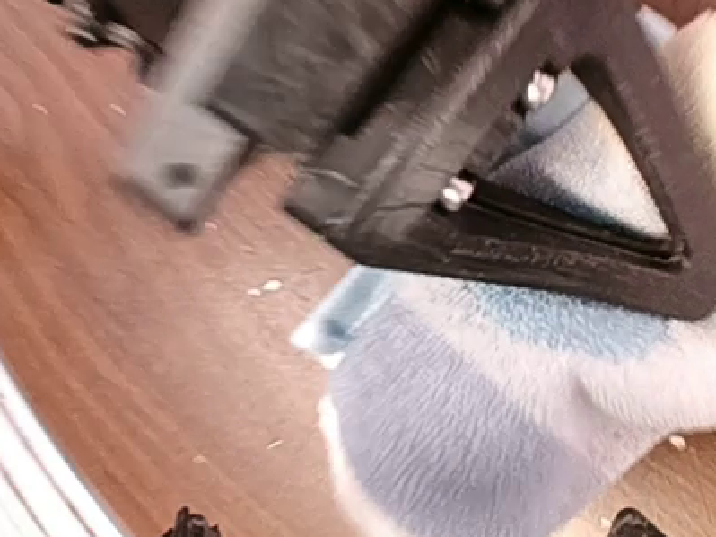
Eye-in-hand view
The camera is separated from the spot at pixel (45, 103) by 248 mm.
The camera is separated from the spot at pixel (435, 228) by 98 mm.
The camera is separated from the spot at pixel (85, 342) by 230 mm.
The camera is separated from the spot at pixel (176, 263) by 211 mm.
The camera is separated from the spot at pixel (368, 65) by 71 mm.
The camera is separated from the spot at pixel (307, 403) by 188 mm.
